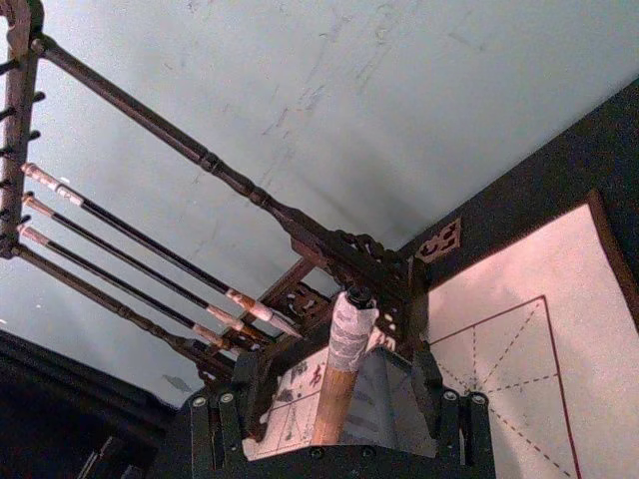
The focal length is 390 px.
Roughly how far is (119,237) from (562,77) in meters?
0.522

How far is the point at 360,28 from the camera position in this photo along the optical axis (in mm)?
289

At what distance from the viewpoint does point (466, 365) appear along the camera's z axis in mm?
248

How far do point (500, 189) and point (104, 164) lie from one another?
42.4cm

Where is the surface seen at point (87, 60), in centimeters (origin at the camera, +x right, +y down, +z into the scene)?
(-21.6, -16.9, 36.5)

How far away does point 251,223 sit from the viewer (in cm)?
46.5

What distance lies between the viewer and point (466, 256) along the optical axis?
1.028 feet

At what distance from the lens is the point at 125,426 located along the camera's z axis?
92.4 centimetres

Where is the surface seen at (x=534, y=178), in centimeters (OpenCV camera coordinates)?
(16.5, -4.7, 29.6)

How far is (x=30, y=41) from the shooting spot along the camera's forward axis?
0.789ft

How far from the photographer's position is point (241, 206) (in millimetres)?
449

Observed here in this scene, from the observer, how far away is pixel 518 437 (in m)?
0.192

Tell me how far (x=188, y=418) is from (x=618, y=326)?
0.821 metres

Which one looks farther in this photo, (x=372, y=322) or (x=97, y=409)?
(x=97, y=409)

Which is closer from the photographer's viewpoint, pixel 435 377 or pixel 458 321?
pixel 435 377

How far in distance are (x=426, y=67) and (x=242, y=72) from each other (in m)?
0.154

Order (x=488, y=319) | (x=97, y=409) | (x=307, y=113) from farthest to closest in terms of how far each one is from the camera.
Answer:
(x=97, y=409), (x=307, y=113), (x=488, y=319)

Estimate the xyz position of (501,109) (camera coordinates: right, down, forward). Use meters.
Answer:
(0.145, -0.102, 0.306)

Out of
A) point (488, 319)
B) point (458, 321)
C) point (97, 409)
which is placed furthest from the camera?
point (97, 409)

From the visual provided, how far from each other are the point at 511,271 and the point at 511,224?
4.6 centimetres

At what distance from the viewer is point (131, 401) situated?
948 millimetres

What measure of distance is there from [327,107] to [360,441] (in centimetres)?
26.2

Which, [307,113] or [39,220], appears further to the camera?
[39,220]
